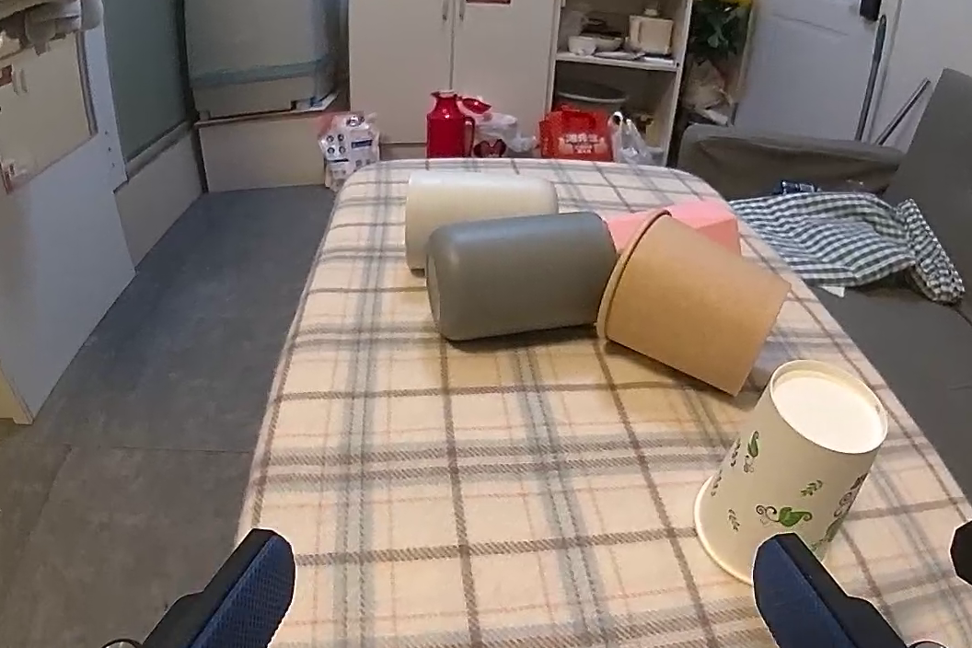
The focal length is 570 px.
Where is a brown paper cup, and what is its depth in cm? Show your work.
Position in the image: (683, 300)
Edge pixels: (615, 265), (766, 337)
Size in the image = sqrt((766 - 615)^2 + (337 - 265)^2) = 167 px
Real size ≈ 8.8 cm
Distance from the camera = focal length * real size / size in the image = 570 * 8.8 / 167 = 30.0 cm
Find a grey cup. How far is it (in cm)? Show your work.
Position in the image: (525, 271)
Edge pixels: (515, 217), (529, 330)
Size in the image = sqrt((529 - 515)^2 + (330 - 217)^2) = 114 px
Real size ≈ 6.6 cm
Distance from the camera = focal length * real size / size in the image = 570 * 6.6 / 114 = 33.0 cm
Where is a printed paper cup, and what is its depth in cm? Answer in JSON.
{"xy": [801, 458], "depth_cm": 18.7}
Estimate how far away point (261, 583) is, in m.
0.090
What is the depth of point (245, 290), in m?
1.295
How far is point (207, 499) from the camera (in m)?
0.818
